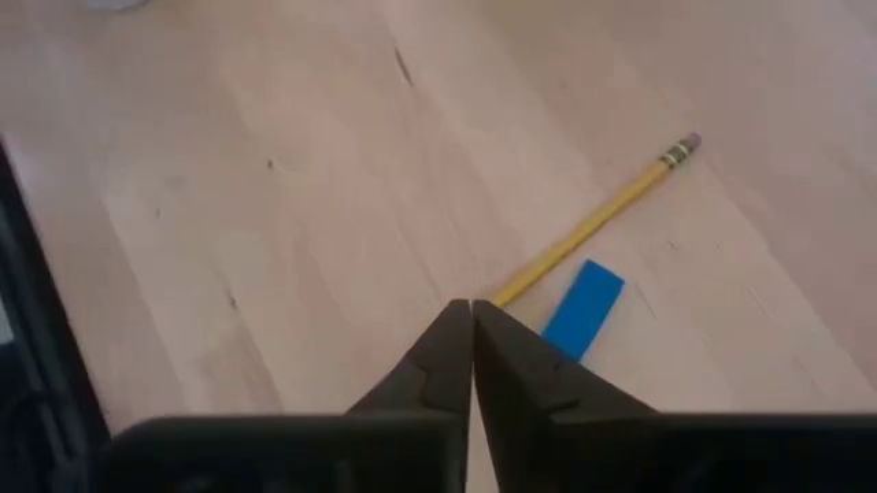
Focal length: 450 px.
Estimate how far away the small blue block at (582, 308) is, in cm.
19.7
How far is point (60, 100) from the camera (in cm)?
26.9
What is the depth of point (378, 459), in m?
0.035
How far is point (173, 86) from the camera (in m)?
0.257
